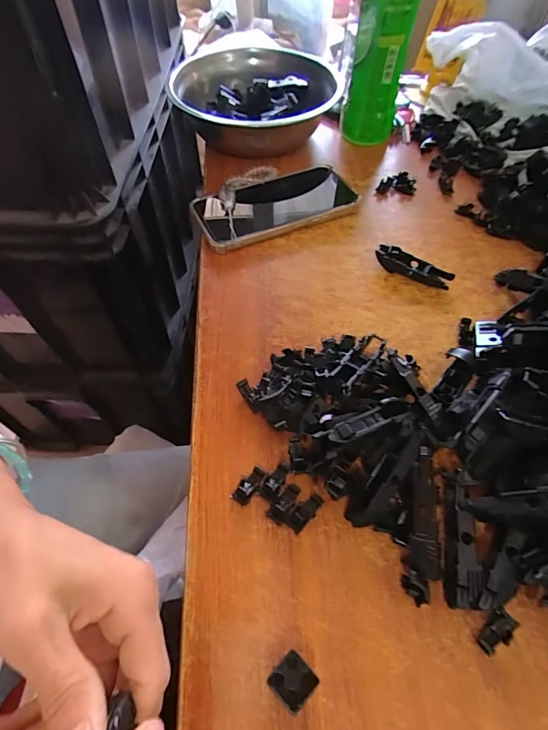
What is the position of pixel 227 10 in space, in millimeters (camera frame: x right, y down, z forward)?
(-114, -876, 1005)

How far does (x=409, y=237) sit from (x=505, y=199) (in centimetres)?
11.0

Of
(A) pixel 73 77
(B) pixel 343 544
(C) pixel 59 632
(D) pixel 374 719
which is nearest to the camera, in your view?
(C) pixel 59 632

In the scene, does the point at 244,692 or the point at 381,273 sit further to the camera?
the point at 381,273

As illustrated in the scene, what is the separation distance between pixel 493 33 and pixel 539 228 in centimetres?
22.0

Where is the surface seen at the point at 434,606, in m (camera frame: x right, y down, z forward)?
(0.092, 0.138, 0.232)

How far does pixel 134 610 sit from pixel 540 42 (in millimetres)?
820

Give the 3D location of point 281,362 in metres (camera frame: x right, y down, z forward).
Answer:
(0.006, -0.002, 0.319)

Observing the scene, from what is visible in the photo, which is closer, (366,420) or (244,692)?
(244,692)

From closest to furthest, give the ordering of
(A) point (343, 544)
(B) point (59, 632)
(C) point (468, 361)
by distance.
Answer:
(B) point (59, 632) < (A) point (343, 544) < (C) point (468, 361)

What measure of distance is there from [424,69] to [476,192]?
23.2 cm

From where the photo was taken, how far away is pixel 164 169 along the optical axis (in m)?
0.69

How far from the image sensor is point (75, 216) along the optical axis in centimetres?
41.3

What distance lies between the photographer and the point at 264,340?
340mm

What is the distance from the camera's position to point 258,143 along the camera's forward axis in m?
0.46

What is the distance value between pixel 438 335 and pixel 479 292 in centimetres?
7.3

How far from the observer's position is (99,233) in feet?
1.40

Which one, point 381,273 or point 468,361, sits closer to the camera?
point 468,361

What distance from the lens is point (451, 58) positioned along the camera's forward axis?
0.49 m

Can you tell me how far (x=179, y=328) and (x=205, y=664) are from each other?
0.60 meters

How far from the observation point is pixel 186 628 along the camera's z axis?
22.5 cm

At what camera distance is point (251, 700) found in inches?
8.22

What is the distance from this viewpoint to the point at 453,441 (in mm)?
261
